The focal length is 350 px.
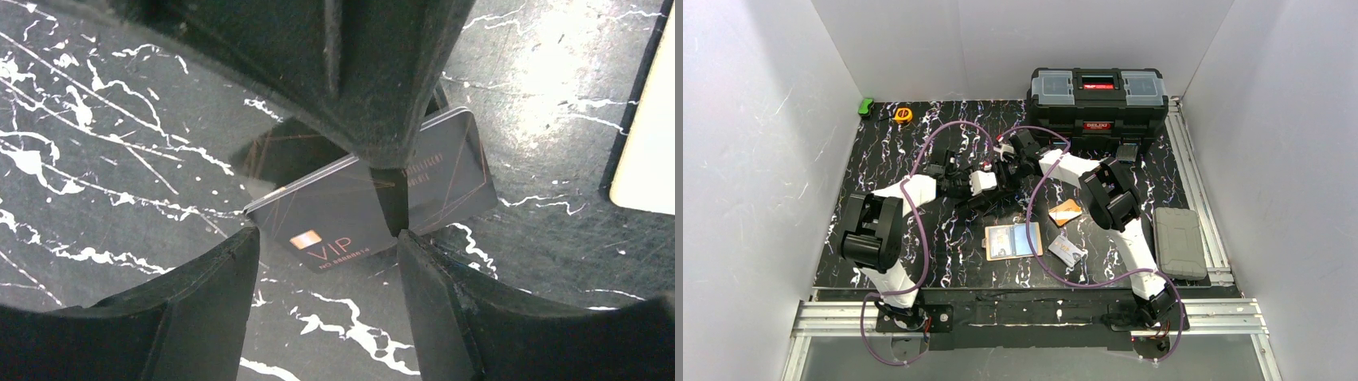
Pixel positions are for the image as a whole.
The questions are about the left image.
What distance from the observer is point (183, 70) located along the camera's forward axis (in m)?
0.158

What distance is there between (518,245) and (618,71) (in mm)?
72

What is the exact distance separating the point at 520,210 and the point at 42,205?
0.245 m

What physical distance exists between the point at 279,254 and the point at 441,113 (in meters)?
0.096

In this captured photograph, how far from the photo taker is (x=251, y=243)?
135 millimetres

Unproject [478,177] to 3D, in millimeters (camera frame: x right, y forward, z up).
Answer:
(54, 135, 5)

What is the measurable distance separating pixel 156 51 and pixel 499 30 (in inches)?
5.72

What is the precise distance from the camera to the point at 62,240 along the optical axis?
0.195 meters

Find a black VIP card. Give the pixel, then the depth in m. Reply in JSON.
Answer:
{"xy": [343, 217], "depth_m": 0.144}

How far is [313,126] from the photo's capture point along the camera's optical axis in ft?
0.313

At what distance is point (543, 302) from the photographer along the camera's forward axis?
7.4cm

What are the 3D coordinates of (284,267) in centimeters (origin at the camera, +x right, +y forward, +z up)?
(-2.5, 16.8, -3.7)

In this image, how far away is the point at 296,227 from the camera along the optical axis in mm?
149

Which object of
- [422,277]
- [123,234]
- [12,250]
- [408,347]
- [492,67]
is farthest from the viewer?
[12,250]

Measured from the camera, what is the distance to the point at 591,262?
0.139m

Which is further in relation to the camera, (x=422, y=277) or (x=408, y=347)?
(x=408, y=347)

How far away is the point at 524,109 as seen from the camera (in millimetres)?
133

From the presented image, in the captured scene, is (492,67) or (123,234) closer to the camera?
(492,67)
